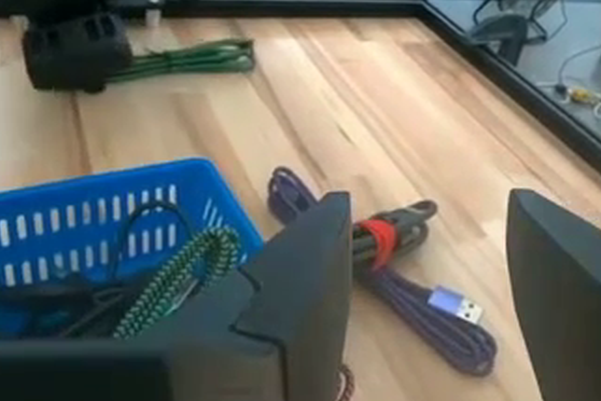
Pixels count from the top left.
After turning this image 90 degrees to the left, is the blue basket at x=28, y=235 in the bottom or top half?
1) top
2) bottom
2) bottom
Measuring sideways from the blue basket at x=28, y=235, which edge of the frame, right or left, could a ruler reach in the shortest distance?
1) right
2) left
2) left
